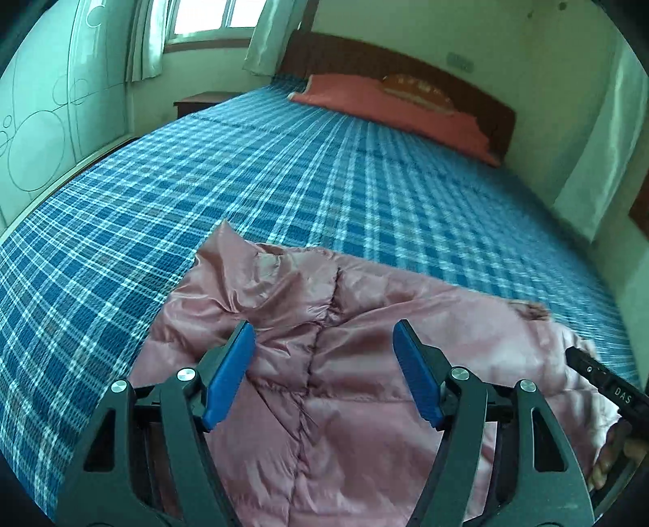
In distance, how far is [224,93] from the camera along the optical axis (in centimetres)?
119.1

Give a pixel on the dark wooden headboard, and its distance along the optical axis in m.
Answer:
(405, 61), 1.037 m

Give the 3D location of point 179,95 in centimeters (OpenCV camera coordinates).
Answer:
(-101.9, -118.6, 125.7)

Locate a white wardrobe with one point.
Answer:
[41,142]

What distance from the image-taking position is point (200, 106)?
1.042m

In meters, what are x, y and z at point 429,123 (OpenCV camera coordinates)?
(0.450, -0.600, 0.884)

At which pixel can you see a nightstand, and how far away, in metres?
(199, 101), 1.025 metres

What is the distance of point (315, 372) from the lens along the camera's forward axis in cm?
14.2

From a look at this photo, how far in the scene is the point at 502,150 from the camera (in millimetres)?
1238

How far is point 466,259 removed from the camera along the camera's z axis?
0.309m

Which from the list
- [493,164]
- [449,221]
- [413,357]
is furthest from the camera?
[493,164]

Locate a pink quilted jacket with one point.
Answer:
(284, 292)

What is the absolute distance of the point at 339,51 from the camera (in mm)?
1040

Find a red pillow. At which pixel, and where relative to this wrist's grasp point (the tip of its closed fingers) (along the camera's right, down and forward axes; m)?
[389, 101], offset (0.278, -0.727, 0.758)

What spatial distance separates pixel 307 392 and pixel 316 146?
462 millimetres

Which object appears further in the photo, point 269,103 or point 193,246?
point 269,103

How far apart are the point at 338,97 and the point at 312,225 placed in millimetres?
889

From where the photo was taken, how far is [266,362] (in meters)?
0.138

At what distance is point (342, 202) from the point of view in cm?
33.2

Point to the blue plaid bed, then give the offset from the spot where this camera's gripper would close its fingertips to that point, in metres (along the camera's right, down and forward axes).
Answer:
(284, 170), offset (-0.060, -0.178, 0.235)

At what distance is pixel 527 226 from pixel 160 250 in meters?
0.750

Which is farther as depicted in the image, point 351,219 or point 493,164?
point 493,164

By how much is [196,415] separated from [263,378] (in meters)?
0.081
